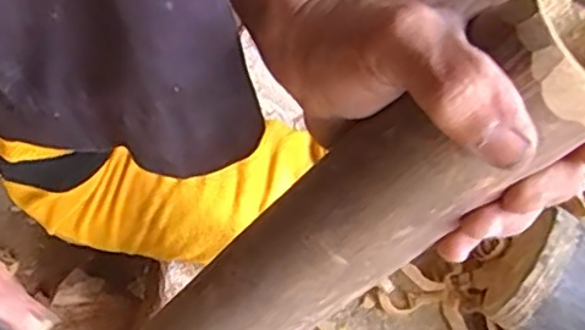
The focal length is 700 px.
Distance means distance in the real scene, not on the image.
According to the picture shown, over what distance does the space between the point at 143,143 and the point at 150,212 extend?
0.09 metres

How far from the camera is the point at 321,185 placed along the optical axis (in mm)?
257

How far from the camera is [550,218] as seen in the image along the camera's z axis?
0.41 metres

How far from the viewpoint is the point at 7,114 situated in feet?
1.00

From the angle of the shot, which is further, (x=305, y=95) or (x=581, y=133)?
(x=305, y=95)

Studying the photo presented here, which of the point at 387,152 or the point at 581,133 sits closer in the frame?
the point at 581,133

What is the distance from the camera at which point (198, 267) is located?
1.297 ft

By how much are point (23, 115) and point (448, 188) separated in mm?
185

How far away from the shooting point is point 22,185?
1.217 ft

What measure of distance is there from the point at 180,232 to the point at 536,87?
0.23 m

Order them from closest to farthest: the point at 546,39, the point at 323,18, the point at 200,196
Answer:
the point at 546,39 → the point at 323,18 → the point at 200,196

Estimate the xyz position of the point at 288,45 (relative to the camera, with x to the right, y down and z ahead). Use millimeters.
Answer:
(-1, -42, 253)

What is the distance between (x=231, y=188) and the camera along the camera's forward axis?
0.38 metres

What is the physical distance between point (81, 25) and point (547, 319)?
0.29m

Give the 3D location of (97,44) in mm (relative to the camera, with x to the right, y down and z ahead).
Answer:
(-70, -43, 257)

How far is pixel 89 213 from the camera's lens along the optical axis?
375 mm

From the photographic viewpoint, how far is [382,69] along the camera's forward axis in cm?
22.2

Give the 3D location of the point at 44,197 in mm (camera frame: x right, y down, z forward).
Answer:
(-131, 17, 370)

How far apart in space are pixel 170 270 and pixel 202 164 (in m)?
0.12

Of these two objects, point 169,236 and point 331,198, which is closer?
point 331,198

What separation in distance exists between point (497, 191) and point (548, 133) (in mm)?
29

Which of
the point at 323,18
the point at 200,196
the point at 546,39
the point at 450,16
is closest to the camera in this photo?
the point at 546,39

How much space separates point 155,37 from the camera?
9.57 inches
